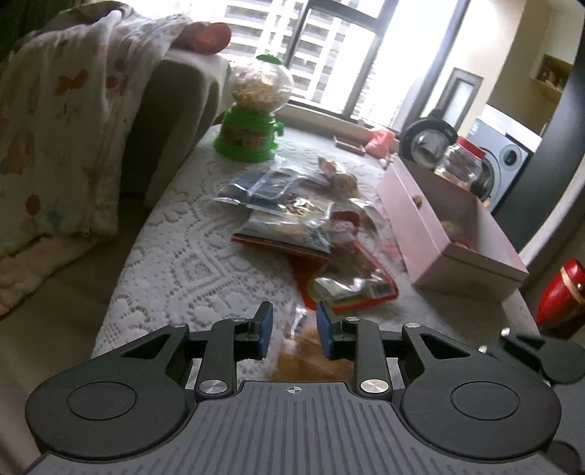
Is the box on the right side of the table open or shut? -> The box is open at the top.
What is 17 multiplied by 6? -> 102
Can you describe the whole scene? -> A black gripper reaches over a table with a white, lacy-looking cover, where several snack-like packets are scattered. A candy dispenser with a green base stands near the far end, and a pinkish box sits on the right. Behind the table are a bright window and what looks like a front-loading washing machine.
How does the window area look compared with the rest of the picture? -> Very bright, partly washed out
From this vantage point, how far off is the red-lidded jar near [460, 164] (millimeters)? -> 425
